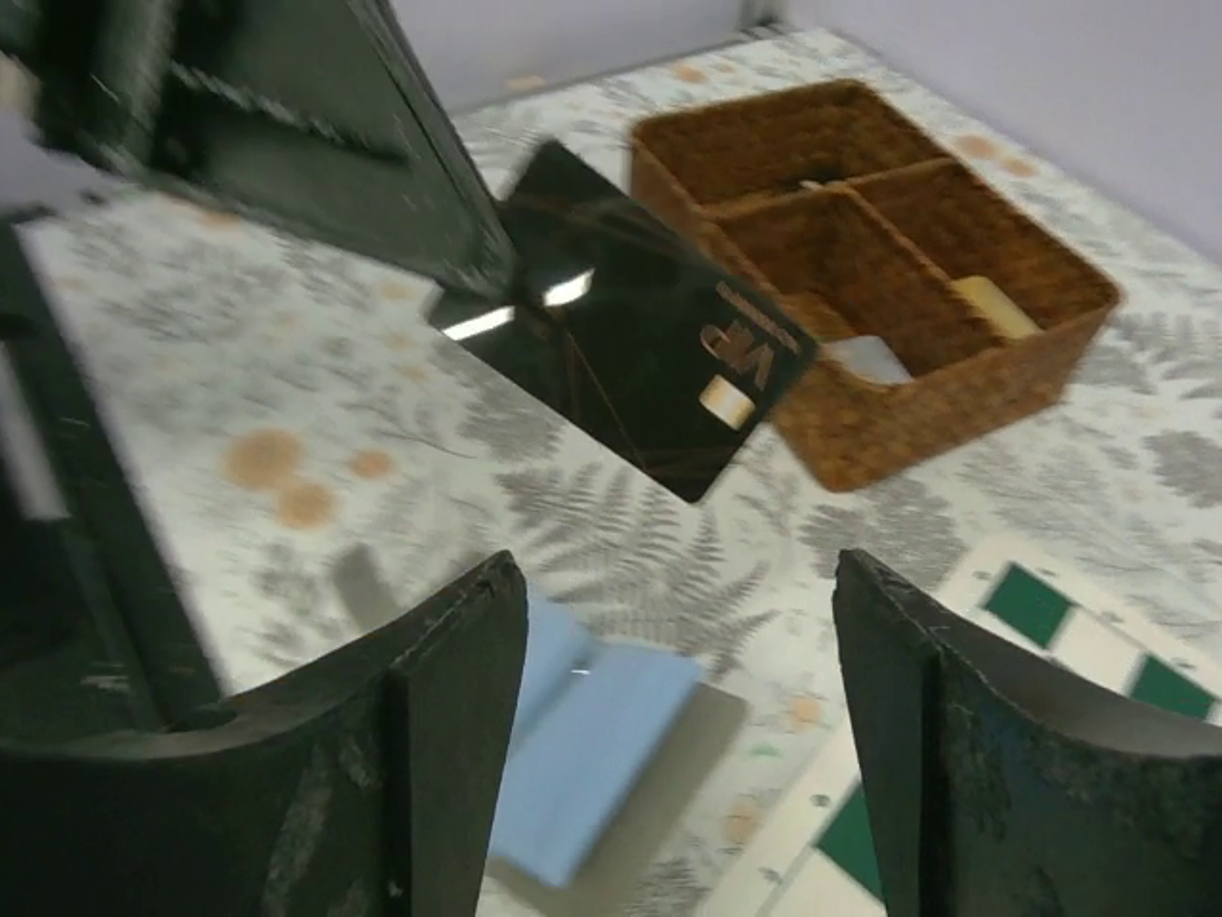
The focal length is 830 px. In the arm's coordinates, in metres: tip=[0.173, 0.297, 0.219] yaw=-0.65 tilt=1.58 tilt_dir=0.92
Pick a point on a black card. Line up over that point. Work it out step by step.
Black card: at (631, 363)
Going straight down, the gripper lands at: (638, 857)
Offset right in the picture ≈ -0.012 m
Offset up in the picture ≈ 0.067 m
Picture right, in the arm's axes = (cos(yaw), sin(yaw)) = (cos(-0.65), sin(-0.65)) = (0.796, -0.605)
Picture up, in the arm's axes = (-sin(yaw), cos(yaw)) = (0.605, 0.796)
Move = offset right × picture right + offset up × picture up = -0.012 × (0.796, -0.605) + 0.067 × (0.605, 0.796) = (0.031, 0.061) m
New position = tip + move = (0.173, 0.297) + (0.031, 0.061) = (0.204, 0.358) m
Distance to move = √(0.031² + 0.061²) = 0.068 m
Lined up to begin with (within 0.02 m)? 0.068 ≥ 0.02, so no
